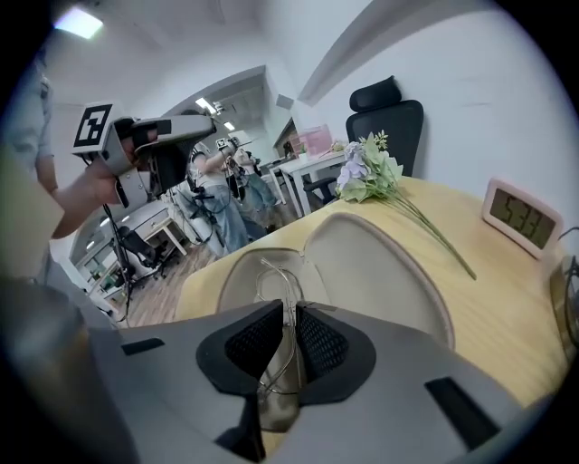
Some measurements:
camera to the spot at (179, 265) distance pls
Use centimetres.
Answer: 201.8 centimetres.
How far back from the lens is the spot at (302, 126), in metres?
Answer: 1.448 metres.
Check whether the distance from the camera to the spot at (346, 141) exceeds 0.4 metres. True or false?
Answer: True.
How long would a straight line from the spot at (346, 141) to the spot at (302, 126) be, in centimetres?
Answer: 88.7 centimetres.
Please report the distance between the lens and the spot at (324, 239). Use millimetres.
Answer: 152 millimetres.
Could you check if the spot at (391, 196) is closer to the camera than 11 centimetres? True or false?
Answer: False.
